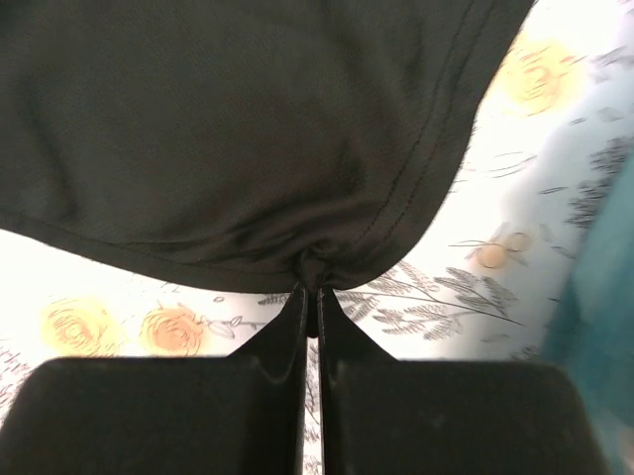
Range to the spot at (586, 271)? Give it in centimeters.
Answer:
14.5 centimeters.
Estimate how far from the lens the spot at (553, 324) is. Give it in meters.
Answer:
0.163 meters.
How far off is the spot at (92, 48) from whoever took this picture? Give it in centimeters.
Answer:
13.5 centimeters.
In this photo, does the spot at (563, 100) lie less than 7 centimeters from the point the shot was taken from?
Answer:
No.
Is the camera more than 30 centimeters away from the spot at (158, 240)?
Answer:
No.
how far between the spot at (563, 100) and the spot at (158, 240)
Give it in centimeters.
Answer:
16.0 centimeters.
